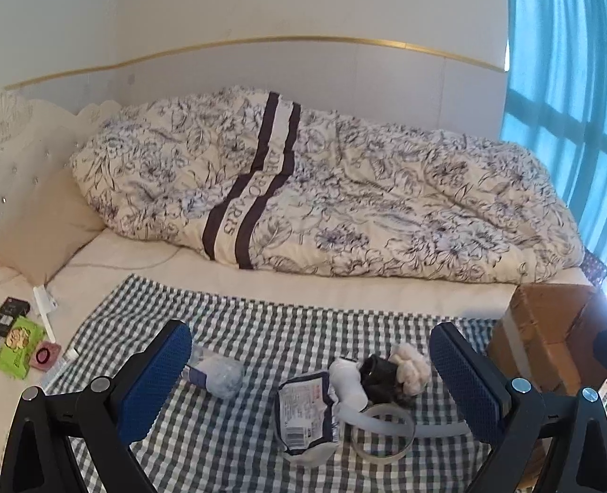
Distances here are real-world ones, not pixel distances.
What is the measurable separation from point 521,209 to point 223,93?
1025 millimetres

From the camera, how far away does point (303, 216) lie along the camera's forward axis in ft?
2.269

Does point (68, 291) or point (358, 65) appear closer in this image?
point (68, 291)

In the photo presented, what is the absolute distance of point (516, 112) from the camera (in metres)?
1.049

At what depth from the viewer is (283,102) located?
0.931 metres

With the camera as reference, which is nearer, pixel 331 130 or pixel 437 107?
pixel 331 130

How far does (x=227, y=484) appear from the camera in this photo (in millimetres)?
259

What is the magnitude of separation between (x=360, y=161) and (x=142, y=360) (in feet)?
2.810

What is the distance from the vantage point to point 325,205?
2.463ft

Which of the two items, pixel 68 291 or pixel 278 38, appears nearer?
pixel 68 291

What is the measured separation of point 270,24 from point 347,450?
57.48 inches

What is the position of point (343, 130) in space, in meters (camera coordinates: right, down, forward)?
(0.138, -0.405, 0.955)

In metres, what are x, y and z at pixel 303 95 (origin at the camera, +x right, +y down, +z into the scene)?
(-0.004, -0.666, 1.165)

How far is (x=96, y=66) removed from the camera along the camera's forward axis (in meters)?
1.042

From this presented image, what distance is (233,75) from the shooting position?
3.795ft

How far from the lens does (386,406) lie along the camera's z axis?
0.337 m

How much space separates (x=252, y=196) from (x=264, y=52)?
2.669ft
